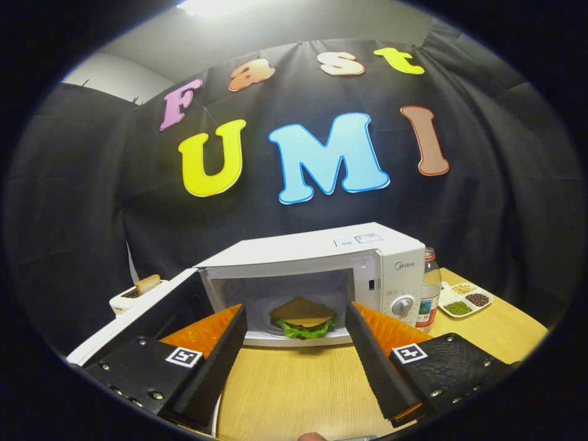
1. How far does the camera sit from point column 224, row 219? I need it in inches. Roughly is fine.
26
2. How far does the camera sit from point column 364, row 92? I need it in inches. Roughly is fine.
22
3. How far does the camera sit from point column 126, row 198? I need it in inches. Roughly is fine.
29
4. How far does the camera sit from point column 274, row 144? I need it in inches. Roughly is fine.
25
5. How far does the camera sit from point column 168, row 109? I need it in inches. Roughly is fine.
28
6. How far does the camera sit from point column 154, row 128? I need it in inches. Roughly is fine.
29
